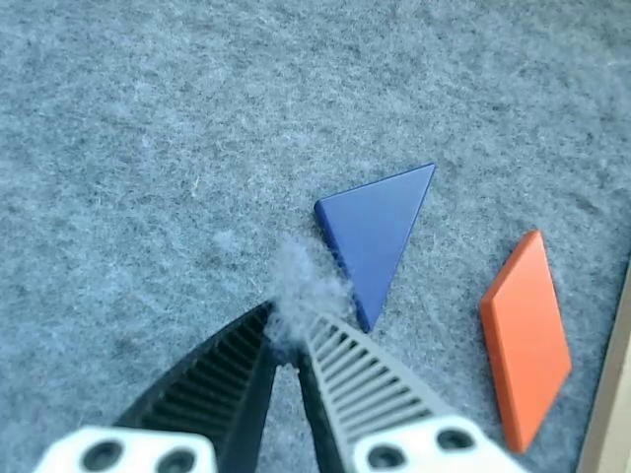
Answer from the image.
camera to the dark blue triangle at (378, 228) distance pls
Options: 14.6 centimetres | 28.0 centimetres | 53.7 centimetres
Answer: 14.6 centimetres
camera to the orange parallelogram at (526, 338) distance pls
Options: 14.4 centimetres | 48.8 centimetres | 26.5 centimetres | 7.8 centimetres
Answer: 14.4 centimetres
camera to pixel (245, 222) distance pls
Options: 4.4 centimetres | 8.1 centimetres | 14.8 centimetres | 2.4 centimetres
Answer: 14.8 centimetres
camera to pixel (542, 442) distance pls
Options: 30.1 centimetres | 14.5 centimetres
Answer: 14.5 centimetres
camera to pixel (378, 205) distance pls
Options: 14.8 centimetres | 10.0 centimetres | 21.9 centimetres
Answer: 14.8 centimetres
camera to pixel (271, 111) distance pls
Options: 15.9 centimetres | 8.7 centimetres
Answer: 15.9 centimetres
